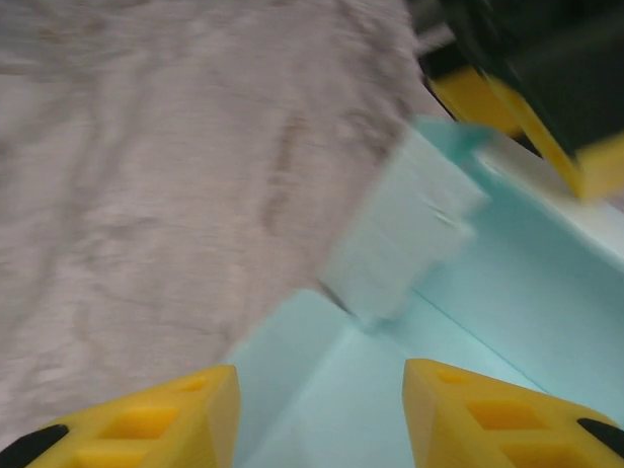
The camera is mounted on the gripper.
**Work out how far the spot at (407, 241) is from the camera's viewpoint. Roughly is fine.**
17 centimeters.

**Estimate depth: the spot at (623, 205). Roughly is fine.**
37 centimeters.

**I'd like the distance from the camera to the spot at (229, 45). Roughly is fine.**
33 centimeters.

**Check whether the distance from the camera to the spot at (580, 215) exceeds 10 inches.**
No.

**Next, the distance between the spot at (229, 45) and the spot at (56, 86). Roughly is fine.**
14 centimeters.

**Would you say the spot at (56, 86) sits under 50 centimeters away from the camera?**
Yes.

